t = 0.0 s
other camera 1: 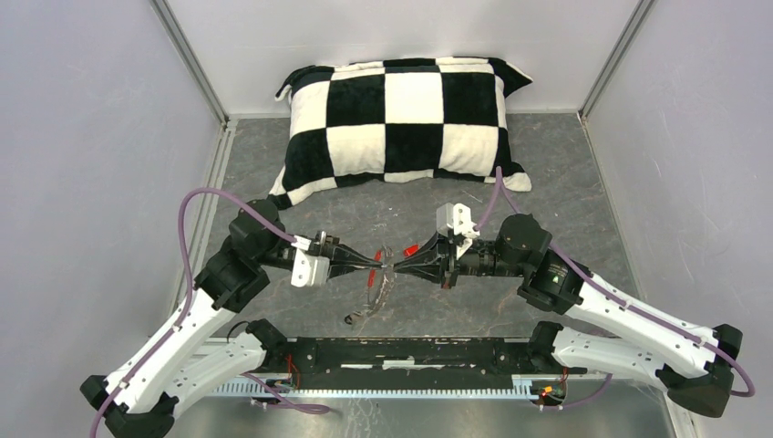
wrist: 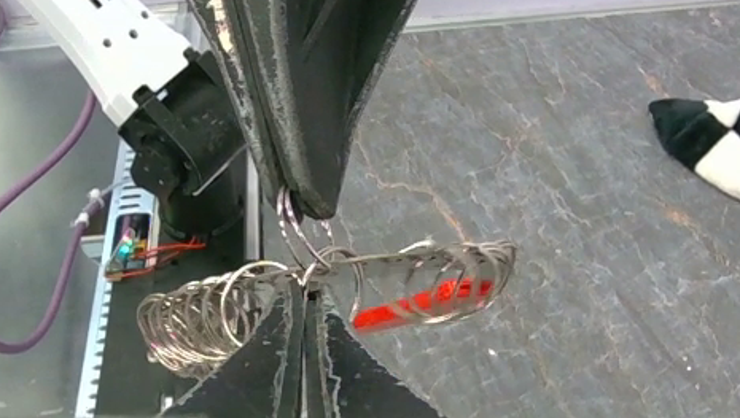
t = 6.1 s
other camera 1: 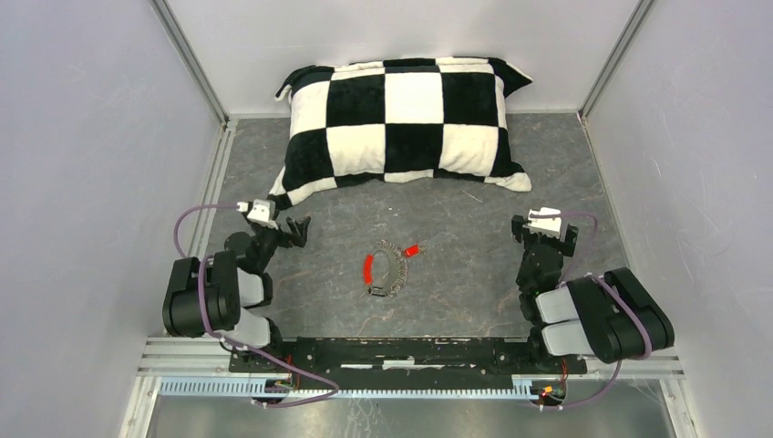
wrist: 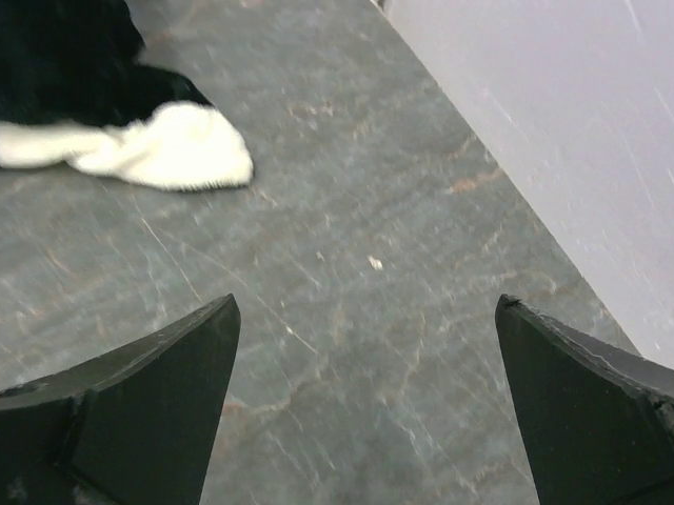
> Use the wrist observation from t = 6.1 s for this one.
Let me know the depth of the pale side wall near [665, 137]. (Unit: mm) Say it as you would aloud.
two hundred eighty-three millimetres
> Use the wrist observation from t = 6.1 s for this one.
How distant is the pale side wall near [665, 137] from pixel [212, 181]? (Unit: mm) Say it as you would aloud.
two hundred ninety-three millimetres
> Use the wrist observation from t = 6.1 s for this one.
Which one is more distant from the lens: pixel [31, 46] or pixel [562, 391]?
pixel [31, 46]
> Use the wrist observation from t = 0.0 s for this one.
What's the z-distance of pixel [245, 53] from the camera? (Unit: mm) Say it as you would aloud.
one hundred fifty-three millimetres
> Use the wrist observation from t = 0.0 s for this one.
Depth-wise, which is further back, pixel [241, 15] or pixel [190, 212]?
pixel [190, 212]
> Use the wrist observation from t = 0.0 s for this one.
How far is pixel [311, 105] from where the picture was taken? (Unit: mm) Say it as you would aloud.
one hundred fifty-seven millimetres
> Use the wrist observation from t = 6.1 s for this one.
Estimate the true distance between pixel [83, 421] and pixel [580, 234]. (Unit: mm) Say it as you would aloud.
three hundred sixty-three millimetres
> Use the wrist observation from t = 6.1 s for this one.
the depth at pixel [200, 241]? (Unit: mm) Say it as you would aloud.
two hundred sixty-five millimetres
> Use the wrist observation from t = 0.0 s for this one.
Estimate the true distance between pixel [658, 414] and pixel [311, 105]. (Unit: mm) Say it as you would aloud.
three hundred ninety-eight millimetres
